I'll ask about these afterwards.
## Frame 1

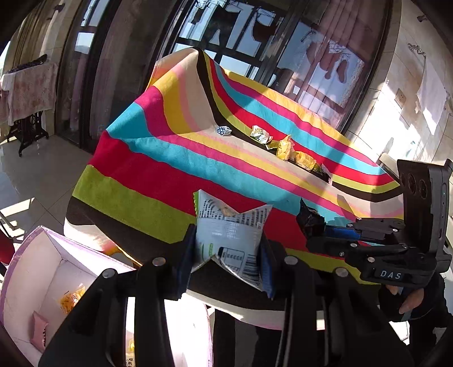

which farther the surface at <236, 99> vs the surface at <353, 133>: The surface at <353, 133>.
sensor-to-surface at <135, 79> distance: 93 centimetres.
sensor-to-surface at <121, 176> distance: 17 centimetres.
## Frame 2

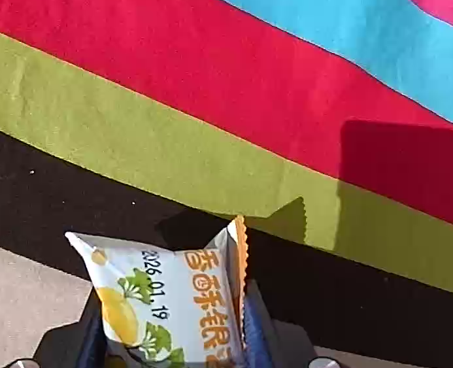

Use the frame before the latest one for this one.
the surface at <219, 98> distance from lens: 44 centimetres.
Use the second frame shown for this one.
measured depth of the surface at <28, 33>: 16 centimetres.
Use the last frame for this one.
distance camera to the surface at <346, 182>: 20 centimetres.
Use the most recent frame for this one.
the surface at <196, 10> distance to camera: 19 centimetres.
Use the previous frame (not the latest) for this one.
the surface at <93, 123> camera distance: 108 centimetres.
